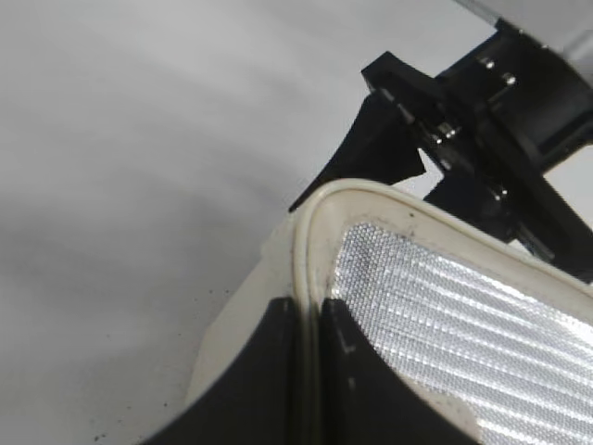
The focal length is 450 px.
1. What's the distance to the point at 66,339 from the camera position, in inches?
8.2 in
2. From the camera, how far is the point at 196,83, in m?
0.272 m
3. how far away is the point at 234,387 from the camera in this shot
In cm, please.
7.7 cm
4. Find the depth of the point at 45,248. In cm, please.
21.8 cm
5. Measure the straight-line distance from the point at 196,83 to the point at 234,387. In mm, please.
227 mm
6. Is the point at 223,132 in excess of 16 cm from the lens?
yes
